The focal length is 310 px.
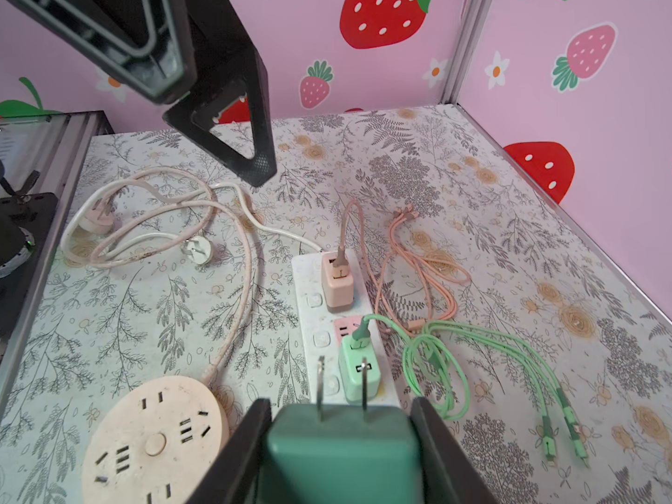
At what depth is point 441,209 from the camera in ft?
1.581

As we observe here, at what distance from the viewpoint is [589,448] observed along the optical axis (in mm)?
299

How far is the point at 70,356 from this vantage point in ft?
1.046

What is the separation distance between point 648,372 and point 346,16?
26.17 inches

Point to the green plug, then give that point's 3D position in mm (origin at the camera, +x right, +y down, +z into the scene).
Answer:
(339, 456), at (1, 46, 78)

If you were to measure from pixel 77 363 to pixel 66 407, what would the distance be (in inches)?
1.52

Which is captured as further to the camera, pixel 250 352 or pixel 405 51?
pixel 405 51

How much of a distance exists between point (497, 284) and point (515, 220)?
0.131 metres

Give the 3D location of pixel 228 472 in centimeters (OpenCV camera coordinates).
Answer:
(-2.3, 4.3, 6.8)

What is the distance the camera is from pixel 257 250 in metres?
0.412

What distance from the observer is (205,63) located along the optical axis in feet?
0.584

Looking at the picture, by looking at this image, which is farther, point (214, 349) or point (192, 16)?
point (214, 349)

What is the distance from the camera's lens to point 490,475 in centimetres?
28.1

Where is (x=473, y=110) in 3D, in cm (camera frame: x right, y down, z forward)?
(30.8, -29.8, 68.4)

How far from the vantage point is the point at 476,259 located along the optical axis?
42.8cm

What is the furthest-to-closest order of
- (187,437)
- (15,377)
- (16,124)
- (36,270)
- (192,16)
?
(16,124)
(36,270)
(15,377)
(187,437)
(192,16)

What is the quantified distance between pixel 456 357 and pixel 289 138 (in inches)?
17.06

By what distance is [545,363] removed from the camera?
33.9 centimetres
